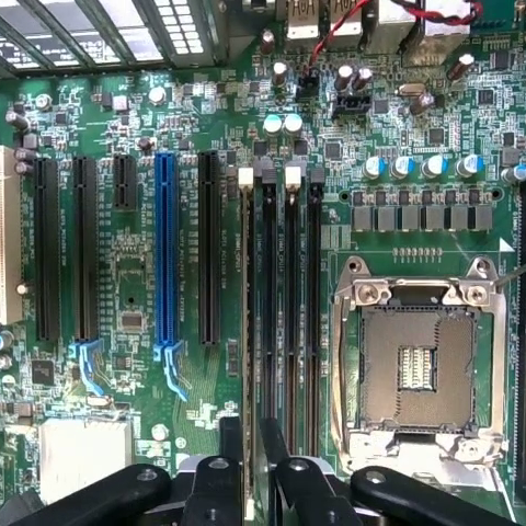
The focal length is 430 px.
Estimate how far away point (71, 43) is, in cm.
18.6
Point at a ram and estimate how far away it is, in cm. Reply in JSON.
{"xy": [247, 329], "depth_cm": 20.4}
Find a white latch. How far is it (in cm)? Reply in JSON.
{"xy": [247, 175], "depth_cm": 18.7}
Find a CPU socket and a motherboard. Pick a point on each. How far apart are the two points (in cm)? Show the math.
CPU socket: at (418, 362), depth ≈ 19.8 cm
Motherboard: at (127, 274), depth ≈ 21.4 cm
Gap in the image plane ≈ 14.3 cm
Depth gap = 21.4 - 19.8 = 1.6 cm
Distance = √(gap in the image plane² + depth gap²) = √(14.3² + 1.6²) = 14.4 cm
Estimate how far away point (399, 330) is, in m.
0.198
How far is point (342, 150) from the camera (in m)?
0.200
